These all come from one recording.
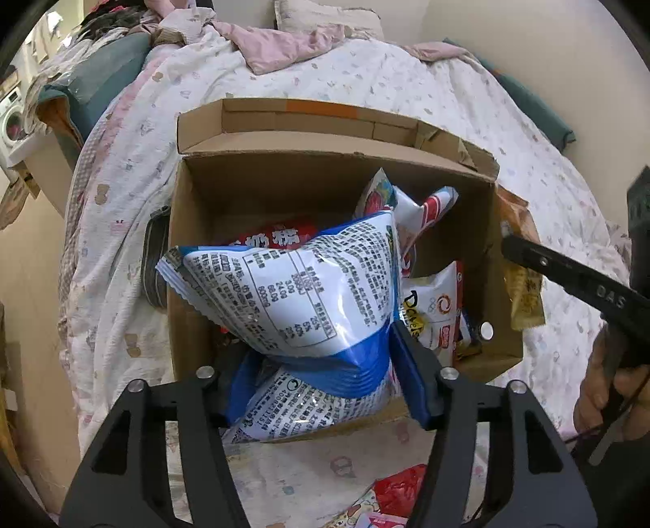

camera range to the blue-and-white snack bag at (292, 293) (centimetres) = 7.8
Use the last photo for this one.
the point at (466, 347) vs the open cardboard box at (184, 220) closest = open cardboard box at (184, 220)
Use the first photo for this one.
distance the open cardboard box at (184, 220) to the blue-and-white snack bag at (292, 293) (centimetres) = 11.6
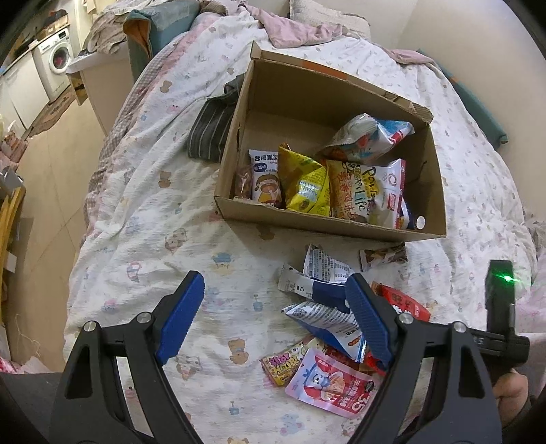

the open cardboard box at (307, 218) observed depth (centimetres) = 18.8
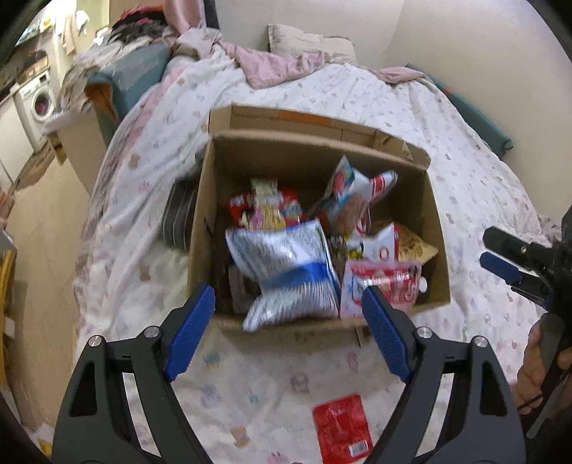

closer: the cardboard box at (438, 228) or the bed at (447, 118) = cardboard box
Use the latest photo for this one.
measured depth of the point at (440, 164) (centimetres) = 51.0
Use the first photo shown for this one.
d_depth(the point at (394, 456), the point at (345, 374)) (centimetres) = 10.1
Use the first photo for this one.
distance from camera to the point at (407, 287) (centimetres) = 20.1
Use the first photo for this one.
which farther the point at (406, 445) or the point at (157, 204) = point at (157, 204)
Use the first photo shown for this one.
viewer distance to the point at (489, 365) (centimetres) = 18.1
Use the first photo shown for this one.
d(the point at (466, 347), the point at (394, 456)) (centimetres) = 13.2
